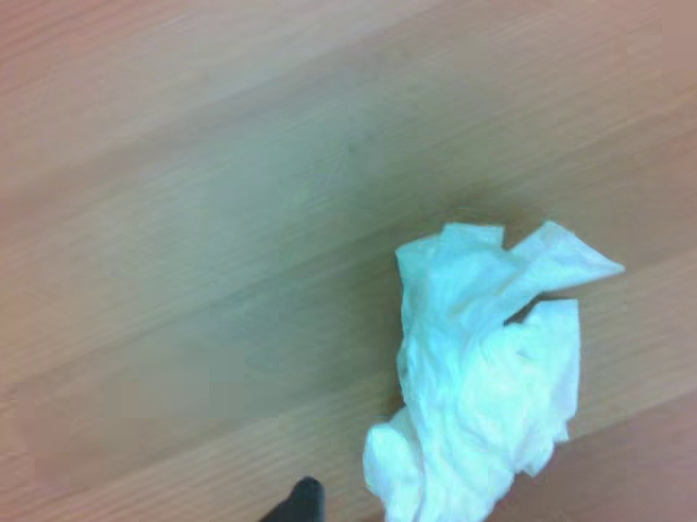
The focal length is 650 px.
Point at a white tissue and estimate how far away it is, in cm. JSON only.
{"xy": [490, 388], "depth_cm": 16.9}
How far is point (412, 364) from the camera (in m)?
0.172
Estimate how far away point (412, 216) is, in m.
0.201
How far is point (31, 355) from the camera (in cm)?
20.5
